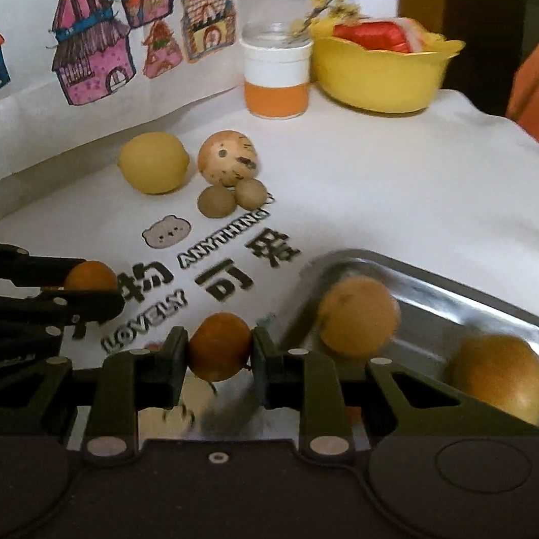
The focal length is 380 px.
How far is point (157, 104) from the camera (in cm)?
37.8
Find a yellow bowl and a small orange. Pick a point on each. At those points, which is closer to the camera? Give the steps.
Yellow bowl: pixel (382, 82), depth ≈ 37.9 cm
Small orange: pixel (218, 350), depth ≈ 13.0 cm
Depths: 13.0 < 37.9
Answer: small orange
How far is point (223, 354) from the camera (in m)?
0.129
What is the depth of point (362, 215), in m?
0.304
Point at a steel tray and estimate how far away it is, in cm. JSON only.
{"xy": [441, 311], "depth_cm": 22.1}
